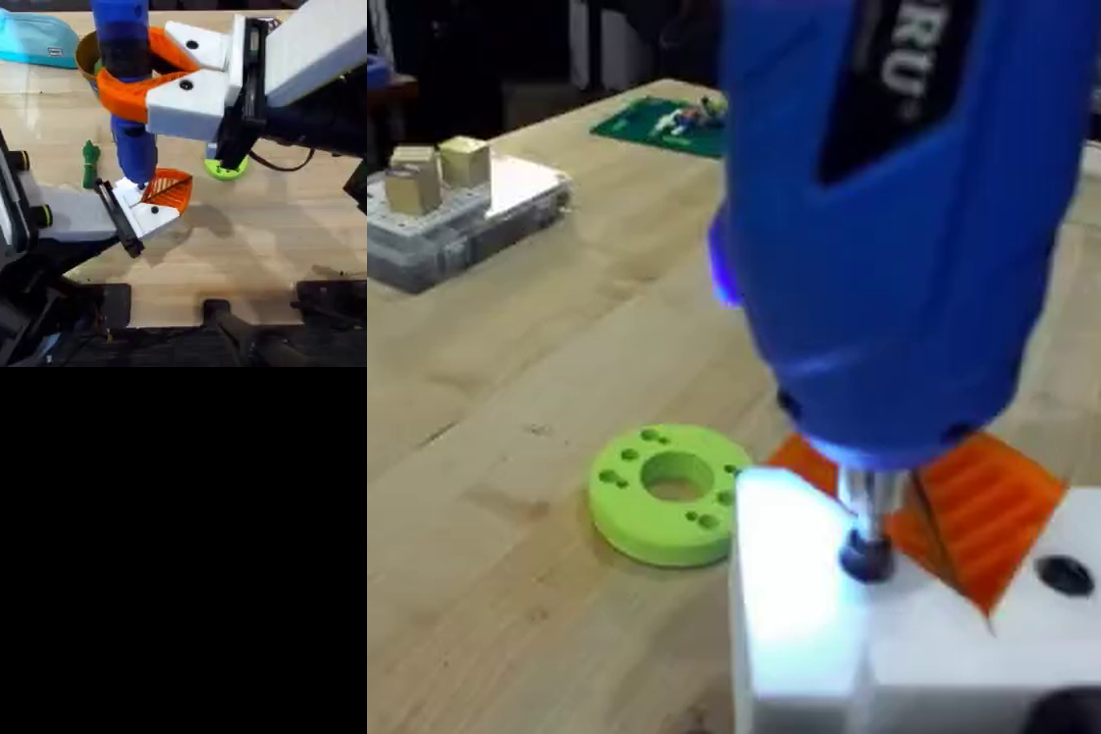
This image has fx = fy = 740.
The nearer to the camera, of the spot at pixel (879, 202) and the spot at pixel (473, 480), is the spot at pixel (879, 202).
From the lens, the spot at pixel (498, 676) is about 30.2 cm away.
Measured from the camera, the spot at pixel (987, 131) is 10.8 cm away.
The distance between the lens and the spot at pixel (1000, 125) is 10.7 cm.
Measured from the camera, the spot at pixel (394, 677) is 29.6 cm away.
From where the picture was taken, the spot at pixel (898, 367) is about 12.6 cm away.
